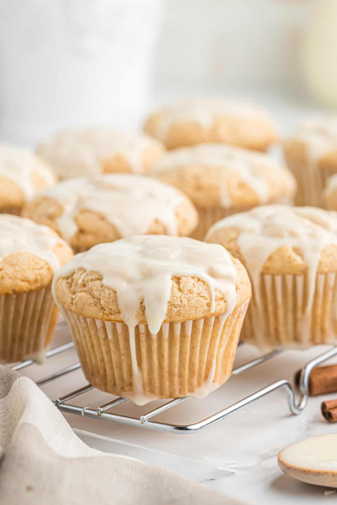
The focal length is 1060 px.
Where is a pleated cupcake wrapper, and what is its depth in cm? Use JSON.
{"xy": [158, 355], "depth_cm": 40.5}
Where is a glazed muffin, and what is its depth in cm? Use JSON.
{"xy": [154, 315], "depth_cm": 38.7}
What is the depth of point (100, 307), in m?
0.394
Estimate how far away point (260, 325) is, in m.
0.459
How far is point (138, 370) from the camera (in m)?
0.407
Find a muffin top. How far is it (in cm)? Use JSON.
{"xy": [152, 280], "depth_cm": 39.0}
